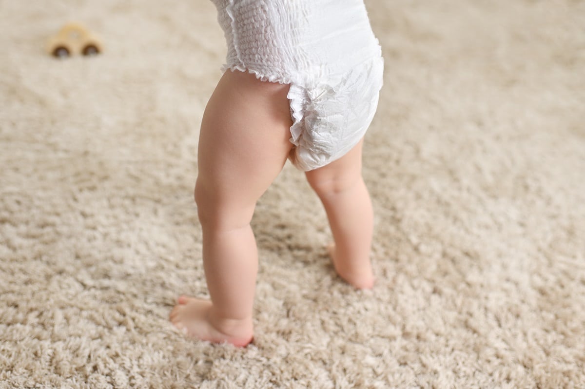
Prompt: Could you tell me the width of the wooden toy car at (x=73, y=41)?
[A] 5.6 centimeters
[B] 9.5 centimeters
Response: [A] 5.6 centimeters

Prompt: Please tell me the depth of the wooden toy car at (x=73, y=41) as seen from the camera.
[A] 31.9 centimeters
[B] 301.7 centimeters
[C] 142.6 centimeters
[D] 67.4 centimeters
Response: [C] 142.6 centimeters

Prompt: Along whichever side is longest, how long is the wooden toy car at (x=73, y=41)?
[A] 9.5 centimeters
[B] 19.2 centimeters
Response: [A] 9.5 centimeters

